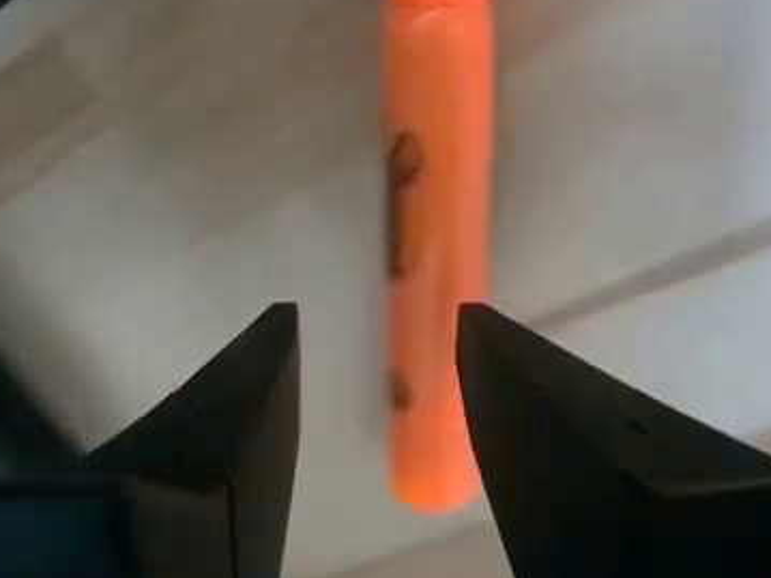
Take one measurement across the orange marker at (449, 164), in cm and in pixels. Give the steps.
Physical size ≈ 1.7 cm
Edges: (387, 164), (490, 164)
Size in the image = 490 - 387 = 103 px
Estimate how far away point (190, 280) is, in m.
0.135
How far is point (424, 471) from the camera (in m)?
0.129
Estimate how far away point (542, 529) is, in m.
0.075
